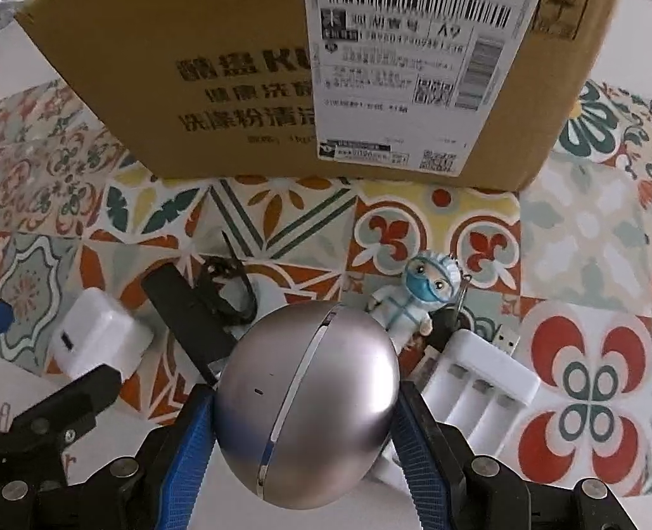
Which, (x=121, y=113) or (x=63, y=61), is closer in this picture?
(x=63, y=61)

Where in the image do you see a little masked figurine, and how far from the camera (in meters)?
(415, 300), 0.167 meters

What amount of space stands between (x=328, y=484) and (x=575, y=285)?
16.7 centimetres

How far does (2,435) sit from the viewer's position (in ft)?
0.275

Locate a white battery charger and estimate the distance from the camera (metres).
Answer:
(478, 386), 0.156 metres

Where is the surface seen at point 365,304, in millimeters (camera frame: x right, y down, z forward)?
(20, 19, 192)

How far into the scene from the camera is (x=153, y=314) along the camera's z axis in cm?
20.6

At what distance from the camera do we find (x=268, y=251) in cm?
21.0

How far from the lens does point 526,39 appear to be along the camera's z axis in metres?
0.106

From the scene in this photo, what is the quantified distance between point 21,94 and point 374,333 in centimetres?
52.2

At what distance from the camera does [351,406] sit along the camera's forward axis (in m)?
0.096

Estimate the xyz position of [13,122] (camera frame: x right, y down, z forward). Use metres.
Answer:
(-0.357, -0.175, 0.323)

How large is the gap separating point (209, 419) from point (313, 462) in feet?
0.111

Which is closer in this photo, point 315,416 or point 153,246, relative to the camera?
point 315,416

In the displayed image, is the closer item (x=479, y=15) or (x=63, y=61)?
(x=479, y=15)

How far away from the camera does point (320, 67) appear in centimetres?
13.8

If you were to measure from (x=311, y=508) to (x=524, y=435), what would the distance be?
0.115 metres

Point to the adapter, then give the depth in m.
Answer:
(98, 342), 0.159 m

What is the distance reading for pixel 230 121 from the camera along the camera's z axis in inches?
6.91

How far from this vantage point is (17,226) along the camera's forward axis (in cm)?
25.5
